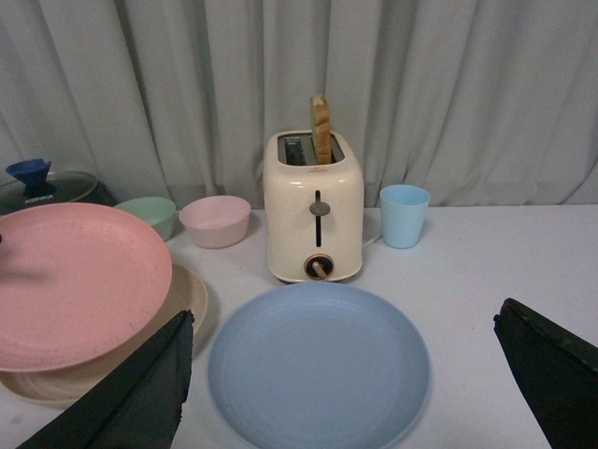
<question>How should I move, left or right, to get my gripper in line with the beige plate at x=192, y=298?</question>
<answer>Left</answer>
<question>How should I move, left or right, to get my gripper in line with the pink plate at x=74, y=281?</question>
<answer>Left</answer>
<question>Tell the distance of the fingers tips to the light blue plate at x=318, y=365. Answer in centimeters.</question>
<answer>32.4 cm</answer>
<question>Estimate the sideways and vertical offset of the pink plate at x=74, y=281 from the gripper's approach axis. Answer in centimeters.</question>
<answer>Left 26.4 cm, then down 19.1 cm</answer>
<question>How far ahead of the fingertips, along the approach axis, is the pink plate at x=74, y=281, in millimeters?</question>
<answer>256 mm</answer>
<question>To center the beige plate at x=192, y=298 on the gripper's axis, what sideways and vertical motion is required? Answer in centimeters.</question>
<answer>Left 15.0 cm, then down 25.3 cm</answer>
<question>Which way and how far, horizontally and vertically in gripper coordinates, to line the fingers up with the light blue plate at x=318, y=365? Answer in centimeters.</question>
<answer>Right 1.1 cm, then down 25.7 cm</answer>
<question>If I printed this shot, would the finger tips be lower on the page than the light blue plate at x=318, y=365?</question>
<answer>No</answer>
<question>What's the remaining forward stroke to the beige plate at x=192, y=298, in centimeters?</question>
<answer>29.9 cm</answer>
